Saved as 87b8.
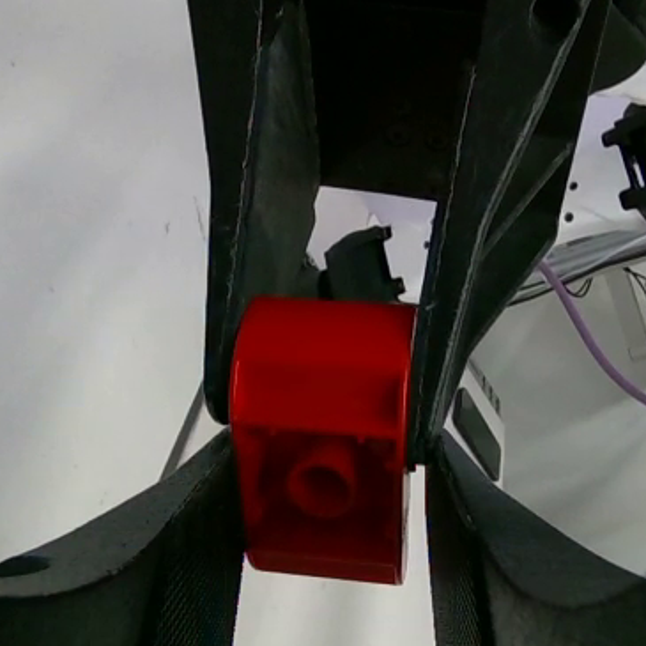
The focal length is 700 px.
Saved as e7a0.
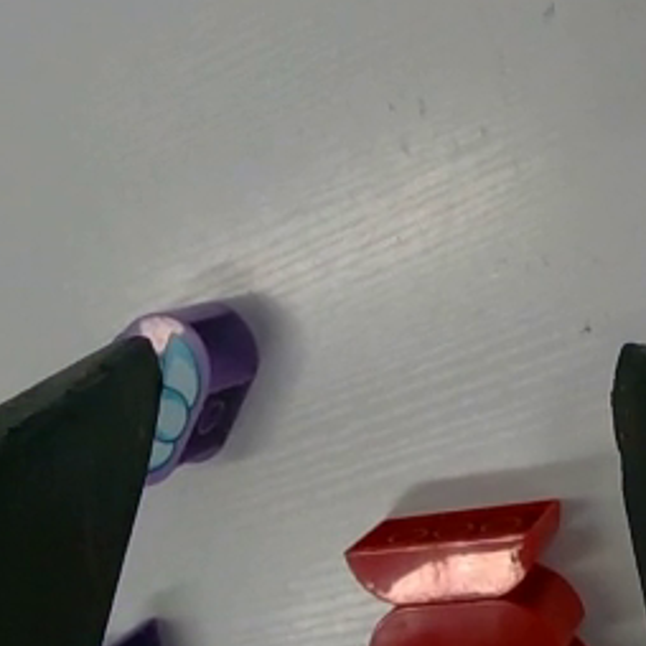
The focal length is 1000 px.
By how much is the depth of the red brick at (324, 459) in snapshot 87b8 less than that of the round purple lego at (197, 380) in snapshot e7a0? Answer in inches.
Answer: 8.2 inches
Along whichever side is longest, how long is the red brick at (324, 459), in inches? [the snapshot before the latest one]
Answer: 2.1 inches
